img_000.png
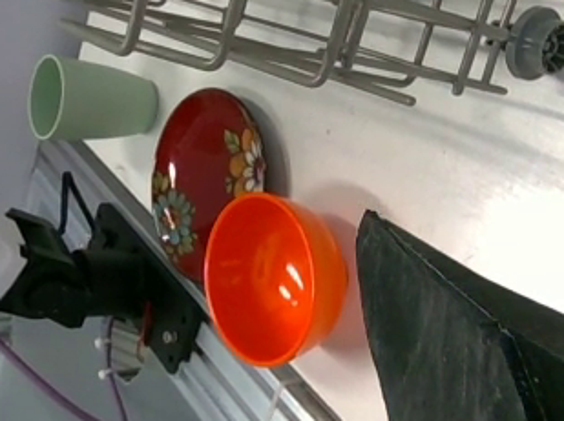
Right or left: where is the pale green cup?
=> left
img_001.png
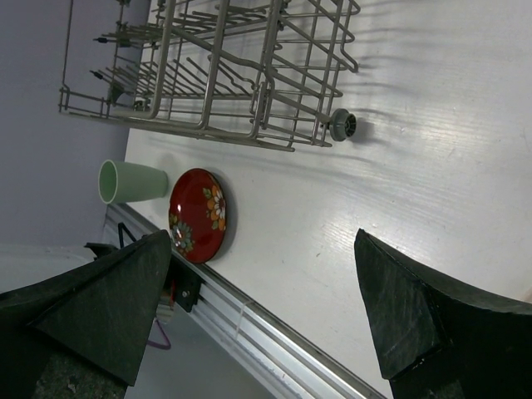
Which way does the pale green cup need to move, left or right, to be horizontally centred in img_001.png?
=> right
